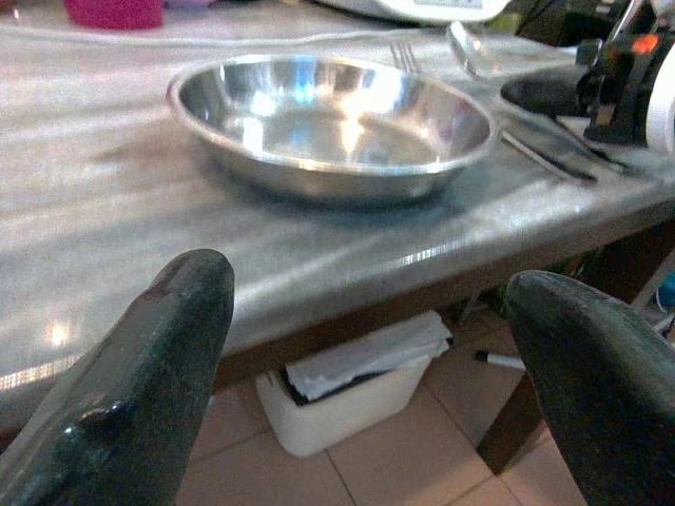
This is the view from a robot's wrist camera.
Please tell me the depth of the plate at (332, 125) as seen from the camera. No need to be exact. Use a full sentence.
The camera's distance to the plate at (332, 125) comes out to 239 millimetres.
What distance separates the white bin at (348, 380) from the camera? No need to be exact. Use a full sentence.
The distance from the camera to the white bin at (348, 380) is 674 millimetres.
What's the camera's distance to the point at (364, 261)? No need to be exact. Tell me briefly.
The point at (364, 261) sits 156 millimetres from the camera.
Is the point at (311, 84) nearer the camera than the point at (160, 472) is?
Nope.
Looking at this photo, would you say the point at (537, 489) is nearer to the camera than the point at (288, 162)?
Nope.
